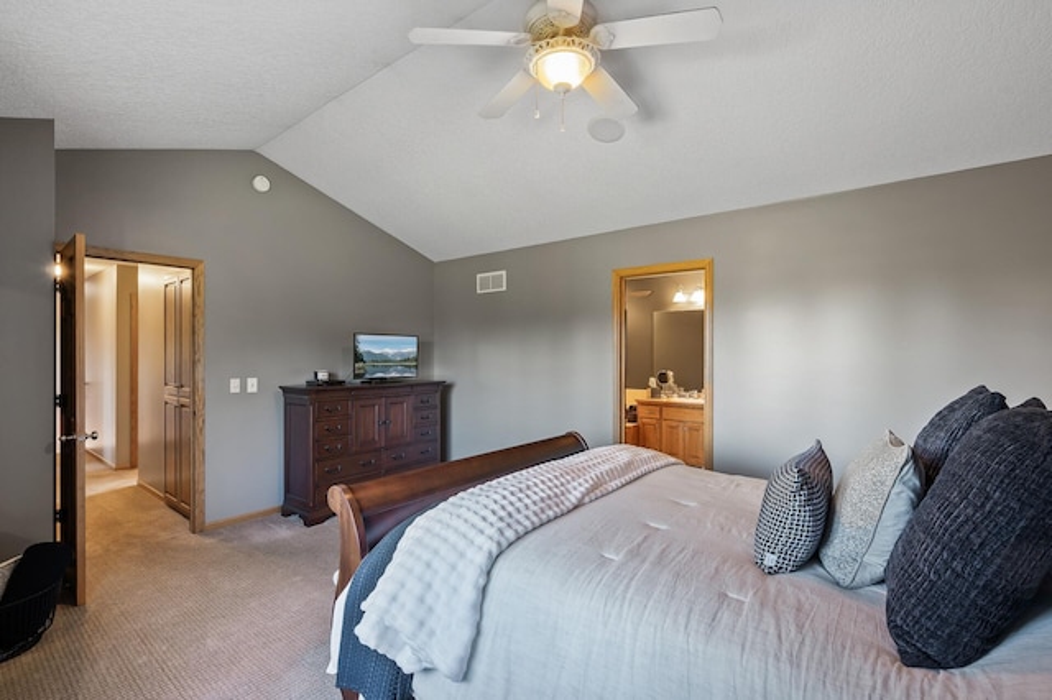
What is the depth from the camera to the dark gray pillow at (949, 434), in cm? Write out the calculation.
Edge pixels: (1005, 397), (922, 483)
Physical size across the view ~ 35.7 cm
Size in the image = sqrt((1005 - 922)**2 + (483 - 397)**2) = 120 px
Focal length ~ 490 px
Distance = focal length * physical size / size in the image = 490 * 35.7 / 120 = 145.8 cm
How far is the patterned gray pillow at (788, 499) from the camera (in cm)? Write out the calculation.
Edge pixels: (816, 440), (787, 573)
Physical size across the view ~ 37.8 cm
Size in the image = sqrt((816 - 787)**2 + (573 - 440)**2) = 136 px
Distance = focal length * physical size / size in the image = 490 * 37.8 / 136 = 136.2 cm
